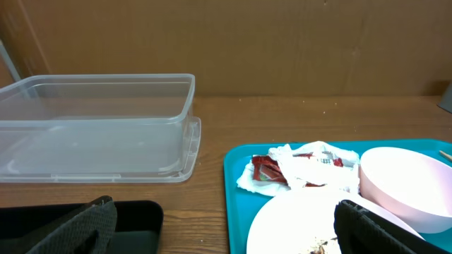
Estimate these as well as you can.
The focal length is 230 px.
How far away does the bowl seen at (405, 183) sit from the point where this was shot? Reply in plain English.

Estimated at 0.319 metres.

Please estimate the fingertips' distance from the teal tray seen at (245, 202). Reply in plain English.

About 0.219 metres straight-line.

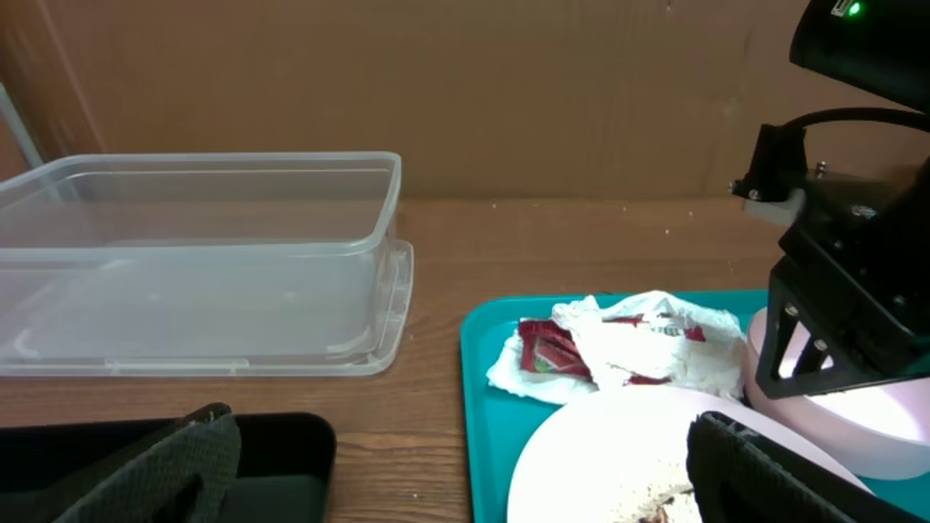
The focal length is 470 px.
How far away does the teal tray seen at (504, 416) sit from the point where this was shot? Reply in plain English.

Estimated at 0.303 metres.

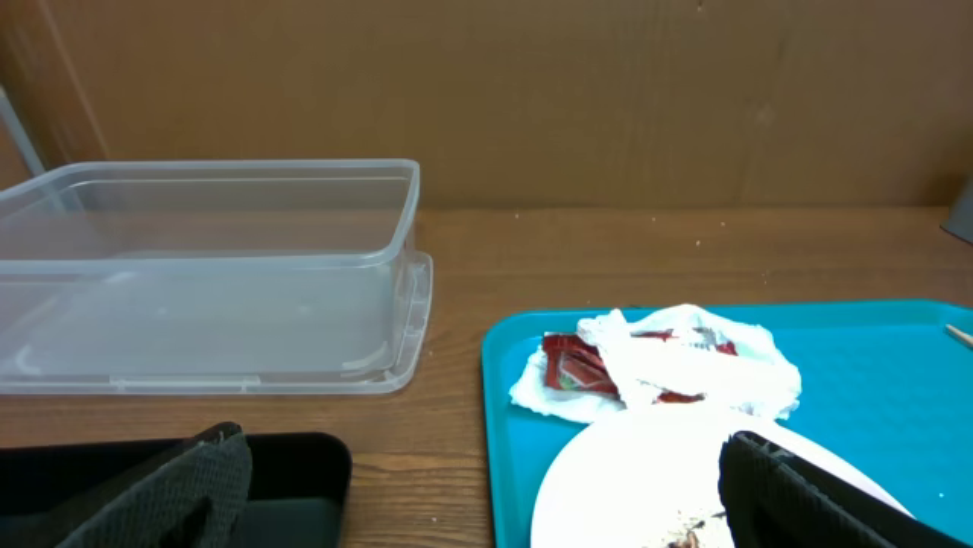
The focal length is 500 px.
How far away does the teal tray seen at (887, 370) sit from the point where this was shot? Reply in plain English.

Estimated at 0.355 metres.

